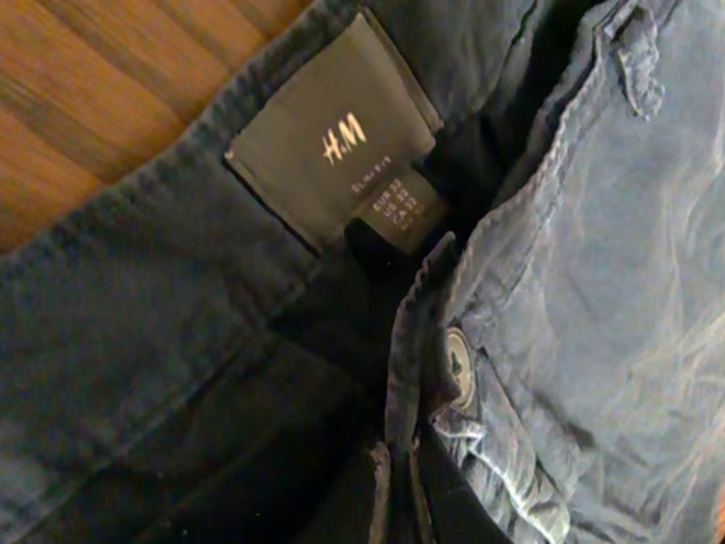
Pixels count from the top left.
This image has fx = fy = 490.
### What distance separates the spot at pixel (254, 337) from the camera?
0.108m

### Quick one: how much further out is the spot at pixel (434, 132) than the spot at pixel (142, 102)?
0.034m

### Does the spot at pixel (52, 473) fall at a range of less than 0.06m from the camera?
No

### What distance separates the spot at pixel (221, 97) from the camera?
0.094m

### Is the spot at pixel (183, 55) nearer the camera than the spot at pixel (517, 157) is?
Yes

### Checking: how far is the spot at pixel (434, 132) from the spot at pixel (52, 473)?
0.106m

